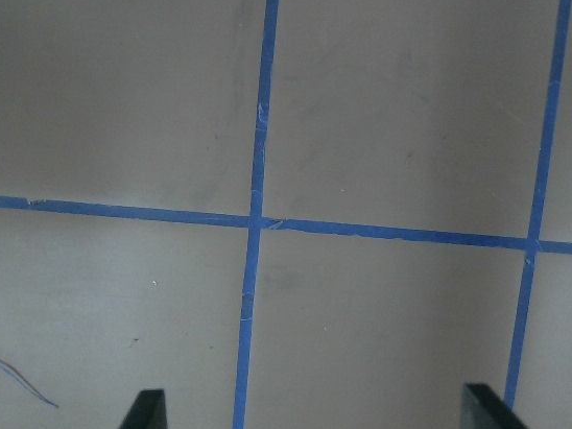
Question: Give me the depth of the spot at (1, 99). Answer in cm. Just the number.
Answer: 39.1

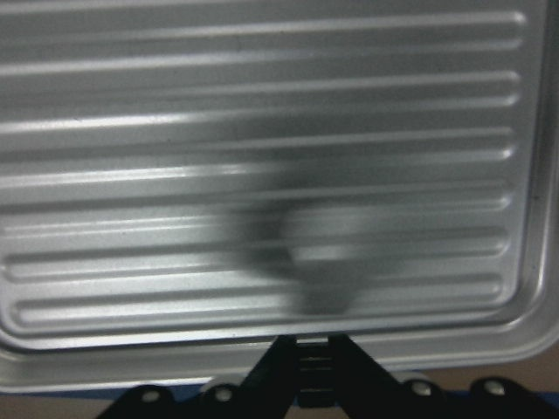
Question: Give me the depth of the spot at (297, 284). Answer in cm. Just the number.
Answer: 17.0

